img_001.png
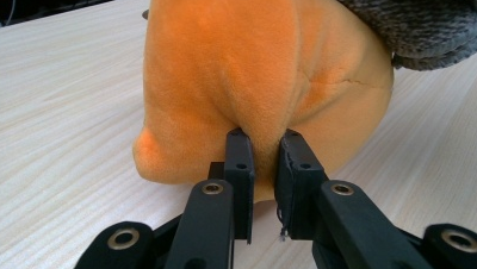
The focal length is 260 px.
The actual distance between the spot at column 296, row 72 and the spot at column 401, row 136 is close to six inches.
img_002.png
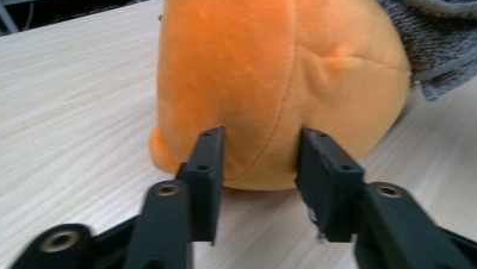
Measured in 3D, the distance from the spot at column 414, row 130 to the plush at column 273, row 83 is six inches.
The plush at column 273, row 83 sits four inches from the camera.
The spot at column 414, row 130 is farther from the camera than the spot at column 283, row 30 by four inches.
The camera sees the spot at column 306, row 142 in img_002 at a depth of four inches.
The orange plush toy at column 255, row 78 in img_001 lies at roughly three inches from the camera.
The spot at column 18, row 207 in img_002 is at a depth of six inches.
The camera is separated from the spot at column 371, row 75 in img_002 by five inches.
